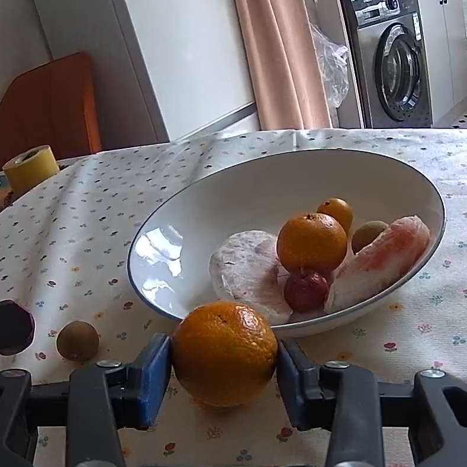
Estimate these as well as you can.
**Question:** To push the brown round fruit seen at (76, 343) off the nearer of the photo's left and right edges, which side of it do I poke, left or right?
[A] left [B] right
**Answer:** [B] right

**Question:** Scanning the image right to left, which of the orange seen at (224, 348) or the brown round fruit seen at (76, 343) would the arm reach last?
[A] the brown round fruit [B] the orange
**Answer:** [A] the brown round fruit

**Question:** With fake shallow focus locked on the nearest part of the scene, which of the brown round fruit seen at (76, 343) or the orange seen at (224, 348) would look crisper?
[A] the orange [B] the brown round fruit
**Answer:** [A] the orange

